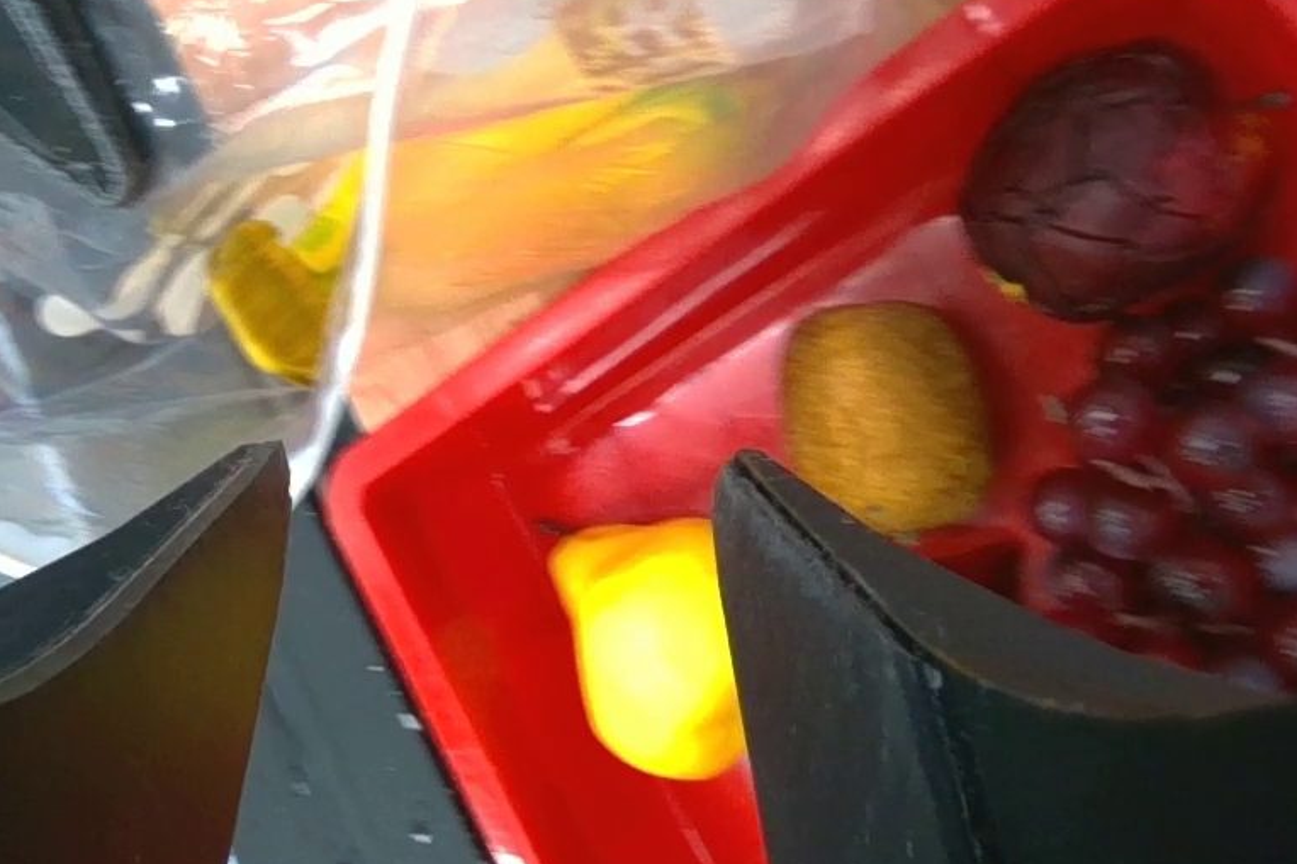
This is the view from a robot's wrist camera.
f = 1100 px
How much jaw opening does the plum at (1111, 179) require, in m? The true width of the plum at (1111, 179) is 0.059 m.
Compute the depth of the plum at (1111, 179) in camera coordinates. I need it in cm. The depth of the plum at (1111, 179) is 25.4 cm.
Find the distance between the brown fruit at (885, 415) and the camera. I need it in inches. The range from the camera to the brown fruit at (885, 415) is 11.6 in.
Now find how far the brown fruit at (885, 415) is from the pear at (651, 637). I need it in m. The pear at (651, 637) and the brown fruit at (885, 415) sit about 0.088 m from each other.
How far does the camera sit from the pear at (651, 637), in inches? Measured from the camera, the pear at (651, 637) is 12.0 in away.
